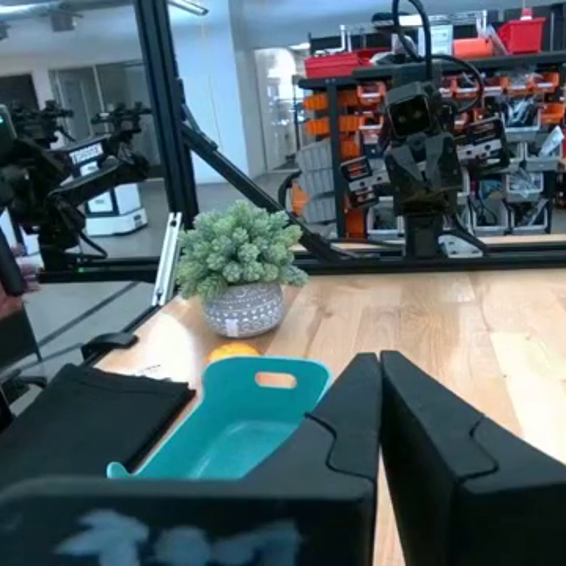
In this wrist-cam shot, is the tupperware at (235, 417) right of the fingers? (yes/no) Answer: No
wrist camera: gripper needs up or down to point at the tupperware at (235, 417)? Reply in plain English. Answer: Down, toward the tupperware at (235, 417).
